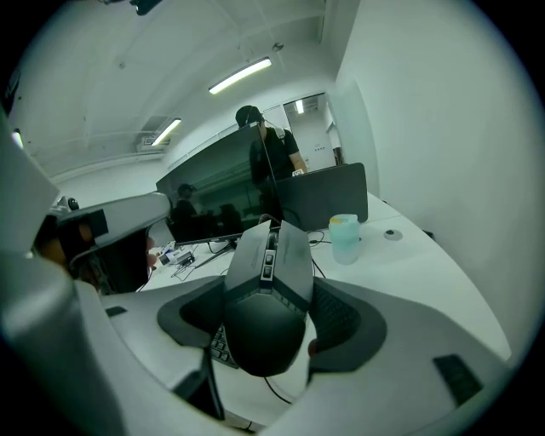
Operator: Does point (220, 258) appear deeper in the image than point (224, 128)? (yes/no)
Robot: no
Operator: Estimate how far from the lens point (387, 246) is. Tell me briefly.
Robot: It's roughly 0.32 m from the lens.
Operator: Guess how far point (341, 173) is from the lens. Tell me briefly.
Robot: It's roughly 0.41 m from the lens.
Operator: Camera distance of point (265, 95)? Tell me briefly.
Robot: Depth: 2.09 m.
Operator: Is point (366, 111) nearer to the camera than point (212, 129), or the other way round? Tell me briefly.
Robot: Point (366, 111) sits closer.
